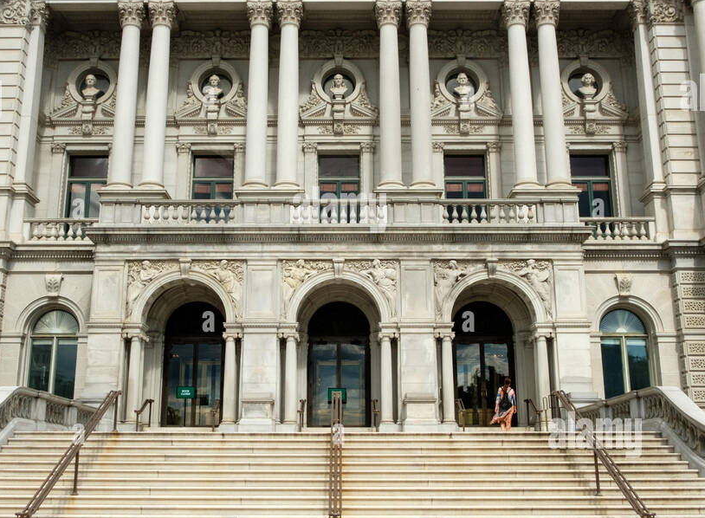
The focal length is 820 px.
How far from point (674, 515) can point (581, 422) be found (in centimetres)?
365

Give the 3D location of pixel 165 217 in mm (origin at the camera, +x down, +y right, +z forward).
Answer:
(-1190, -5392, 23515)

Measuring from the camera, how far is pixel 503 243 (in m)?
23.2

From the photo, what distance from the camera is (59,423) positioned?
20.8m

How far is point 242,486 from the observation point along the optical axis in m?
15.9

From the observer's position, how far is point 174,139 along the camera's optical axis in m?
28.3

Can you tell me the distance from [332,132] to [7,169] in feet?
35.0

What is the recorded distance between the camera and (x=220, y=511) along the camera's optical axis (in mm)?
14607

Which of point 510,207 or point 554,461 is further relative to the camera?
point 510,207

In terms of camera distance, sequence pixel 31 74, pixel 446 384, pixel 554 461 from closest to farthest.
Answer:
1. pixel 554 461
2. pixel 446 384
3. pixel 31 74

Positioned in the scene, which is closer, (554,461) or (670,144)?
(554,461)

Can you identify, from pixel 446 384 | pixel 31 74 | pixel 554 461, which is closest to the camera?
pixel 554 461

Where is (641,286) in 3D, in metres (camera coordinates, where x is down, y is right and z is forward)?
(0.83, 8.79, 25.04)

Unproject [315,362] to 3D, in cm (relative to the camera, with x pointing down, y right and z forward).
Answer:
(320, -114, 2532)

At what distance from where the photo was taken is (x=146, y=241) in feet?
76.1

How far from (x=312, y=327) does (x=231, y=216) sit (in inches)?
174

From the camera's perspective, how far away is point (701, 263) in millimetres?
24956

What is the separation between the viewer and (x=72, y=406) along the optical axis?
69.3 ft

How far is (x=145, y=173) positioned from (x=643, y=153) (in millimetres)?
16385

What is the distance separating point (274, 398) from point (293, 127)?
9139mm

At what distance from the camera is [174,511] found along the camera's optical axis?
1465cm

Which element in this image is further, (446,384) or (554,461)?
(446,384)

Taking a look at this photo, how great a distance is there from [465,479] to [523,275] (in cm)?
824
